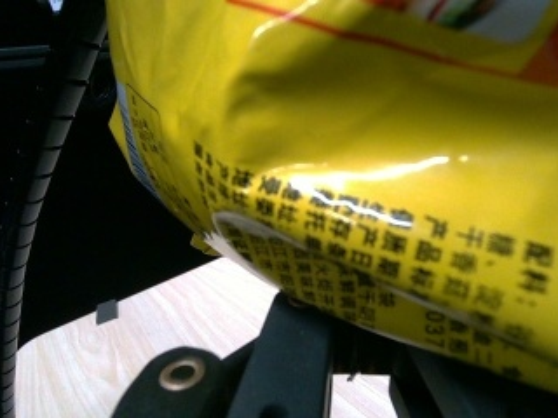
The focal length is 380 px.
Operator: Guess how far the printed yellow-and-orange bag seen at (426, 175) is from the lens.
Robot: about 51 mm
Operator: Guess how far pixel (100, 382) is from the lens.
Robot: about 328 mm
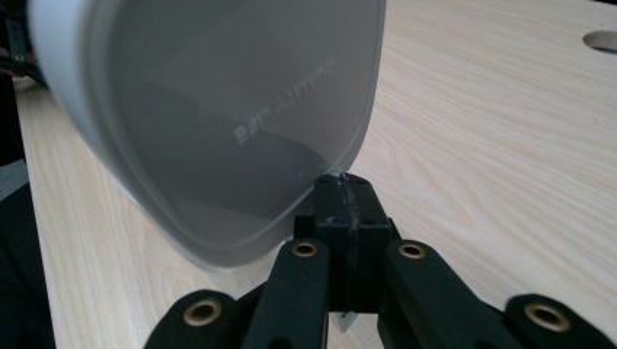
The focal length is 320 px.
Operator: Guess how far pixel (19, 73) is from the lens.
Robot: about 298 mm
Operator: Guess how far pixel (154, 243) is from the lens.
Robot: about 219 mm
